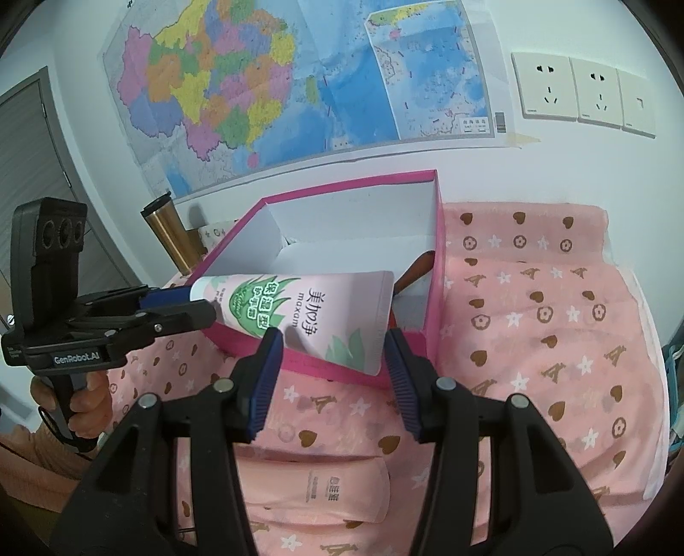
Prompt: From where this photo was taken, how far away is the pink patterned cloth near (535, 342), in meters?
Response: 0.195 meters

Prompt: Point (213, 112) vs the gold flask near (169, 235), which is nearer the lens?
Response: point (213, 112)

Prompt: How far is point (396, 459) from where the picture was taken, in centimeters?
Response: 17.0 centimeters

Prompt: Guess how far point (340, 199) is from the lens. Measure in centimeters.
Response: 38.1 centimeters

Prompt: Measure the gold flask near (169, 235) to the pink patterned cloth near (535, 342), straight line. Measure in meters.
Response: 0.669 meters

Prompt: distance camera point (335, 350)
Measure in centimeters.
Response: 12.0 centimeters

